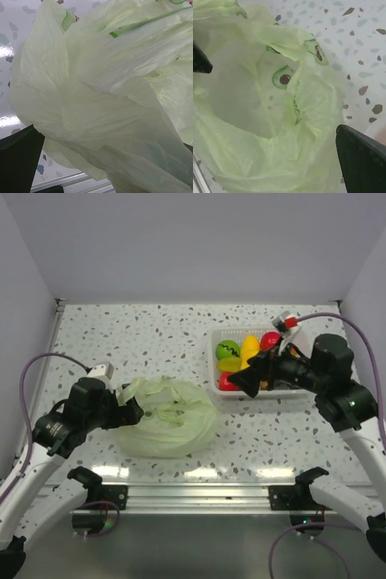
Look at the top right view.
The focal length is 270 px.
Work out how far the spot at pixel (261, 97) is from the spot at pixel (375, 125). Measure in centimetres. A rough figure will do. Digits only.

24

100 cm: is the spot at pixel (261, 97) farther than that from the camera? Write 1 for yes and 0 for no.

0

As seen in the photo, which lies farther from the camera: the spot at pixel (198, 103) or the spot at pixel (277, 84)?

spot at pixel (277, 84)

Range to the spot at pixel (349, 78) in centimetres? A rough figure will do. Digits only.

49

Work out how far the spot at pixel (223, 150) is from the camera's viewpoint. Measure in centimetres. A rough figure will do. Digits only.

37

What's the z-distance of the spot at pixel (375, 125) from the camera in centimetres? A rough figure will do. Digits only.

35

